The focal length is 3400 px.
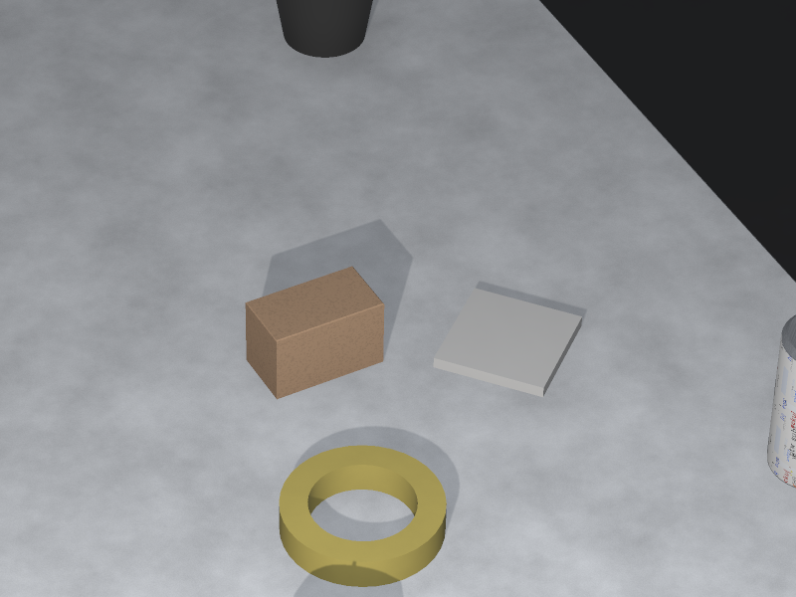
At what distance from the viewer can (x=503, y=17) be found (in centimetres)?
282.4

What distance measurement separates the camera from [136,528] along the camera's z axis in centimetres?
236.0

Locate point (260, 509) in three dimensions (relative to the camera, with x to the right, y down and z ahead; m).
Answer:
(-0.096, 0.148, 2.376)

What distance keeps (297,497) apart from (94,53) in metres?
0.570

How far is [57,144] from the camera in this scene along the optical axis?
105.69 inches

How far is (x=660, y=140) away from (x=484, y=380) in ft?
1.056

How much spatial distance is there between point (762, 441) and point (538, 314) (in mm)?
200

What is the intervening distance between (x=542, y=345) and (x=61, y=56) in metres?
0.523

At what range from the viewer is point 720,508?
2.385m

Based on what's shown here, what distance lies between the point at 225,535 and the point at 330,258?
308mm

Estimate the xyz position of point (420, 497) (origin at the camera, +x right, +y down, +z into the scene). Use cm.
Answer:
(1.5, 13.7, 235.4)

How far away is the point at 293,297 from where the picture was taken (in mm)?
2462

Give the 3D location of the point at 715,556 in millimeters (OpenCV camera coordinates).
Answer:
(219, 178, 2349)

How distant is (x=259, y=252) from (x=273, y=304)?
0.140 meters

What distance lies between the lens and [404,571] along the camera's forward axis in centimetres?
232.2

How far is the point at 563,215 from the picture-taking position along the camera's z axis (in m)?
2.628

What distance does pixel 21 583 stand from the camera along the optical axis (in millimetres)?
2318

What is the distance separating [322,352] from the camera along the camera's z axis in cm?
245.7

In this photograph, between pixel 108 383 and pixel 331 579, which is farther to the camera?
pixel 108 383
